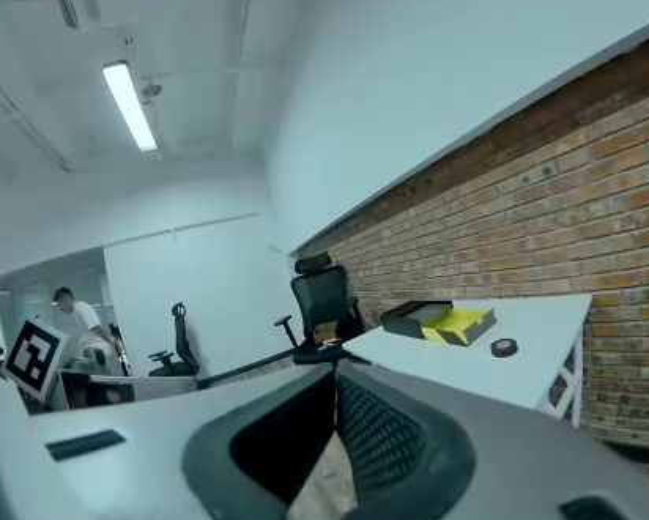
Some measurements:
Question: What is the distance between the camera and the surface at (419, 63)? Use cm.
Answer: That's 76.0 cm.

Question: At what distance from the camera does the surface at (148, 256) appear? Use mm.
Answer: It's about 2786 mm away.

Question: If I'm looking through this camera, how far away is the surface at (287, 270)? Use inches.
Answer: It's 132.8 in away.

